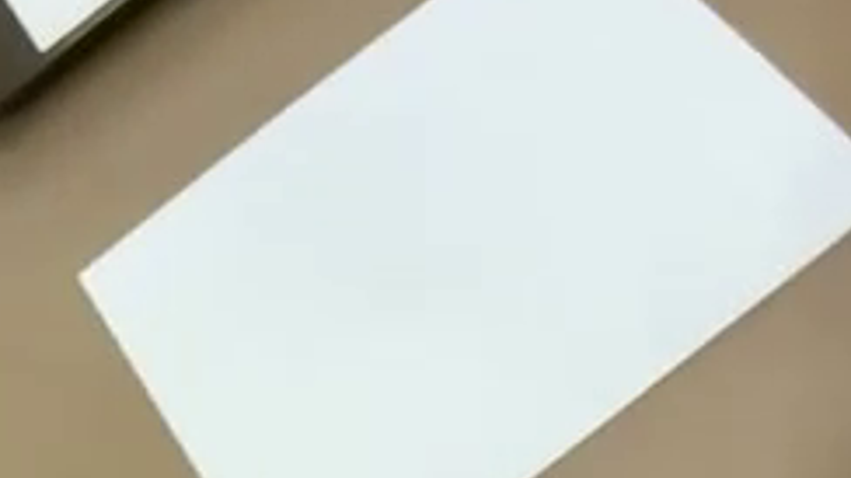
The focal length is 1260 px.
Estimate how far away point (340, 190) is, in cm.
54.3
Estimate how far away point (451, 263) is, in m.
0.515
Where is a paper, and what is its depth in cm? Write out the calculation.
Pixel: (465, 249)
Opposite edges: (194, 462), (736, 40)
Size in the image = sqrt((736 - 194)**2 + (462 - 40)**2) = 687 px
Real size ~ 29.3 cm
Depth = focal length * real size / size in the image = 1260 * 29.3 / 687 = 53.7 cm
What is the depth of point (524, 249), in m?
0.506
